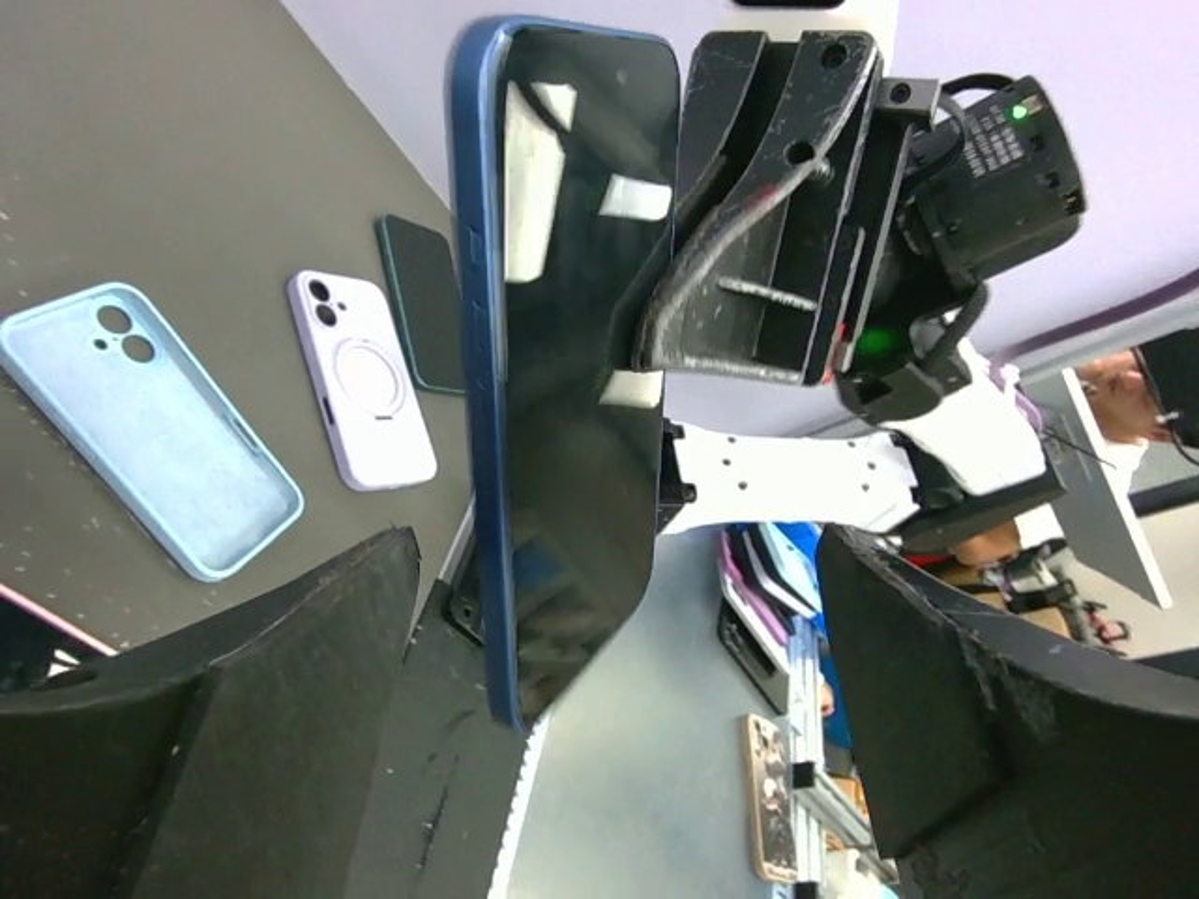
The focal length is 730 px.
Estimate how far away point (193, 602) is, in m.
0.35
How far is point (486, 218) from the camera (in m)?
0.11
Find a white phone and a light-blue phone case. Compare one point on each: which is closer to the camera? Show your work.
White phone: at (356, 360), depth ≈ 48.7 cm
Light-blue phone case: at (152, 422), depth ≈ 36.6 cm
Comparison: 36.6 < 48.7
Closer to the camera: light-blue phone case
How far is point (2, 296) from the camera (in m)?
0.33
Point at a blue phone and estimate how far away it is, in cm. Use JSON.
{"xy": [564, 111], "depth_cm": 12.1}
